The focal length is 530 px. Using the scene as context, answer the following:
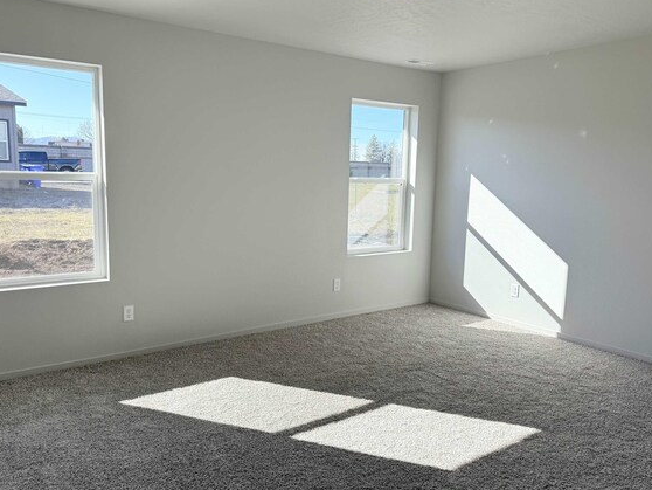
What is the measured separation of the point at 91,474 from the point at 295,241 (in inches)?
106

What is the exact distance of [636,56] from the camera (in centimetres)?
408

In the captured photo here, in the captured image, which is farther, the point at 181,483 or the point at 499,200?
the point at 499,200

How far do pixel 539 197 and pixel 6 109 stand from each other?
421 centimetres

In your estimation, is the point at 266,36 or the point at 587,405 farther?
the point at 266,36

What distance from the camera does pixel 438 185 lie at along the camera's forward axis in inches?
225

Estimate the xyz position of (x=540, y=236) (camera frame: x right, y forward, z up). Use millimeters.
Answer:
(1901, 4798, 73)

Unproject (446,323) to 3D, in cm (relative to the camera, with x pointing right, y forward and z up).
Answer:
(115, 510, -74)

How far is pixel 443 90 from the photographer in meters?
5.59

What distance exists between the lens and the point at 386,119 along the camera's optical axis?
5.38 metres

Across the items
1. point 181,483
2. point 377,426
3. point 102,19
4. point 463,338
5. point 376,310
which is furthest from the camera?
point 376,310

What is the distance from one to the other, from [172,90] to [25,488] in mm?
2743

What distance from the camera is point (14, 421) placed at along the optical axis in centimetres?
289

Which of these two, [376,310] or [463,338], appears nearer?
[463,338]

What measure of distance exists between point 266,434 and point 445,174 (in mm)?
3636

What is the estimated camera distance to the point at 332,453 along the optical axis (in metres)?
2.68

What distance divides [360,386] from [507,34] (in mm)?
2765

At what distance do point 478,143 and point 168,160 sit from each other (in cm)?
300

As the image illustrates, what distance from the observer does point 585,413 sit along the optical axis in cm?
322

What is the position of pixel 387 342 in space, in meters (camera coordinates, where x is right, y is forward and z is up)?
(0.51, 4.47, -0.81)

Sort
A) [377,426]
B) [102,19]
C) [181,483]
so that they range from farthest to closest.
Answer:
1. [102,19]
2. [377,426]
3. [181,483]

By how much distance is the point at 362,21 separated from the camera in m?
3.69

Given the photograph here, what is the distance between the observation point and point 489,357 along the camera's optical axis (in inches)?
164
